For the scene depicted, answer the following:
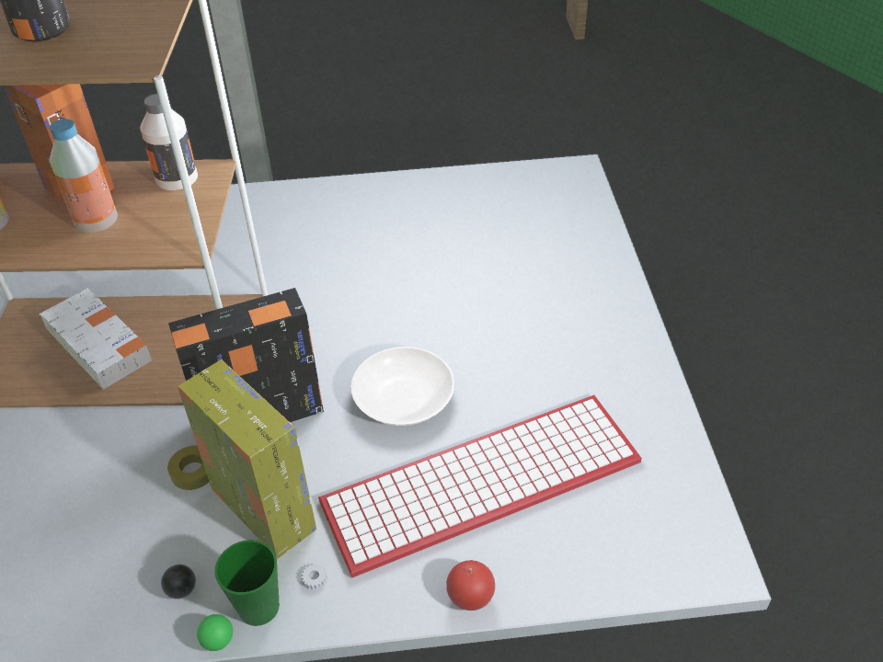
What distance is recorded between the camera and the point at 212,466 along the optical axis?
1.24 m

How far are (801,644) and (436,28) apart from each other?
259.3 cm

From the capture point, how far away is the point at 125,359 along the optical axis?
4.727ft

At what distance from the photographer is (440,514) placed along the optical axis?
1.25 meters

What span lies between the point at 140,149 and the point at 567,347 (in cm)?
205.9

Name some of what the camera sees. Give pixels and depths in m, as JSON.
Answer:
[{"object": "keyboard", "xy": [475, 484], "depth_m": 1.289}, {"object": "ball", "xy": [214, 632], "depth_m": 1.119}]

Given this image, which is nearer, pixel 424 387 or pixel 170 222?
pixel 170 222

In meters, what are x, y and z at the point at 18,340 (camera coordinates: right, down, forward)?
(-0.683, 0.016, 1.521)

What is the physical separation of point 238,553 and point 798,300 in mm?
1834

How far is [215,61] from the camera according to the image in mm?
1274

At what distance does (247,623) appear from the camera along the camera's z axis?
116.7 centimetres

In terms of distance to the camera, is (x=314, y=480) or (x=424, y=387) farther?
(x=424, y=387)

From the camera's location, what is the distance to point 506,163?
6.050 ft

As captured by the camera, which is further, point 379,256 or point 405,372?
point 379,256

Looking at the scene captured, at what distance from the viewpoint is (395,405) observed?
1.41 m

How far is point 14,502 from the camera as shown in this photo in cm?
130.5

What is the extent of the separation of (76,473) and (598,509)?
0.73m

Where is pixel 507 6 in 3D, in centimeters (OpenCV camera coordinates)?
(25.8, -127.4, 369.9)
